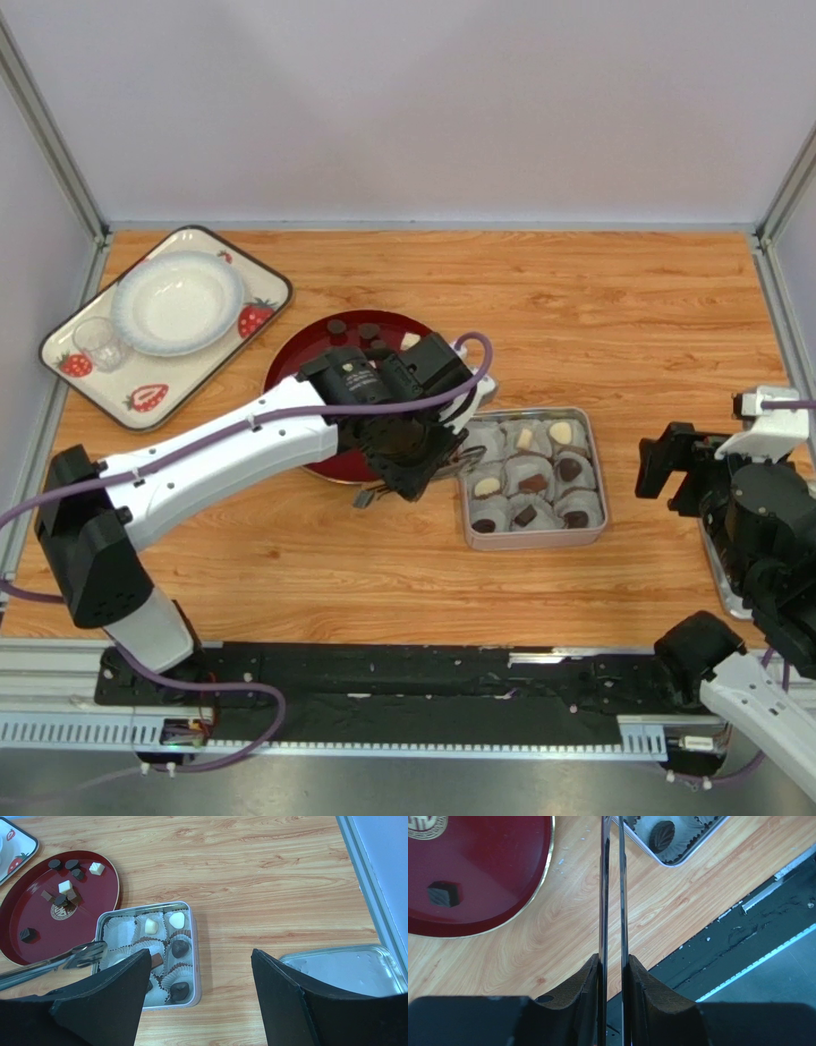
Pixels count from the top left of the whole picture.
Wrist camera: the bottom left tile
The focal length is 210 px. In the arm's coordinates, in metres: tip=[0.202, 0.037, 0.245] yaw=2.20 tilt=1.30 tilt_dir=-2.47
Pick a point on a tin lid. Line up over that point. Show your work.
Tin lid: at (345, 969)
Going straight down, the gripper lands at: (219, 992)
Error right in the picture: about 0.212 m
Error up in the picture: about 0.033 m
Picture right, in the arm's axes = (cos(yaw), sin(yaw)) = (cos(2.20), sin(2.20)) = (-0.589, 0.808)
Picture up, in the arm's axes = (-sin(yaw), cos(yaw)) = (-0.808, -0.589)
Move = error right * picture right + error up * picture up = 0.212 * (-0.589, 0.808) + 0.033 * (-0.808, -0.589) = (-0.152, 0.152) m
Target = tip + move = (0.202, 0.037) + (-0.152, 0.152) = (0.050, 0.189) m
Length of the move = sqrt((-0.152)^2 + 0.152^2) = 0.215 m
Lined up before moving (within 0.02 m)? 0.215 >= 0.02, so no
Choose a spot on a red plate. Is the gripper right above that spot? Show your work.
Red plate: at (103, 887)
Going straight down, the gripper lands at: (219, 992)
Error right in the picture: about -0.270 m
Error up in the picture: about 0.243 m
Picture right, in the arm's axes = (cos(yaw), sin(yaw)) = (cos(2.20), sin(2.20)) = (-0.589, 0.808)
Picture up, in the arm's axes = (-sin(yaw), cos(yaw)) = (-0.808, -0.589)
Move = error right * picture right + error up * picture up = -0.270 * (-0.589, 0.808) + 0.243 * (-0.808, -0.589) = (-0.037, -0.361) m
Target = tip + move = (0.202, 0.037) + (-0.037, -0.361) = (0.165, -0.324) m
Length of the move = sqrt((-0.037)^2 + (-0.361)^2) = 0.363 m
Lined up (within 0.02 m)? 0.363 >= 0.02, so no
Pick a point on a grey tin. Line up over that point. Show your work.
Grey tin: at (194, 959)
Going straight down, the gripper lands at: (219, 992)
Error right in the picture: about -0.037 m
Error up in the picture: about 0.047 m
Picture right, in the arm's axes = (cos(yaw), sin(yaw)) = (cos(2.20), sin(2.20)) = (-0.589, 0.808)
Picture up, in the arm's axes = (-sin(yaw), cos(yaw)) = (-0.808, -0.589)
Move = error right * picture right + error up * picture up = -0.037 * (-0.589, 0.808) + 0.047 * (-0.808, -0.589) = (-0.016, -0.058) m
Target = tip + move = (0.202, 0.037) + (-0.016, -0.058) = (0.186, -0.021) m
Length of the move = sqrt((-0.016)^2 + (-0.058)^2) = 0.060 m
Lined up before moving (within 0.02 m)? 0.060 >= 0.02, so no
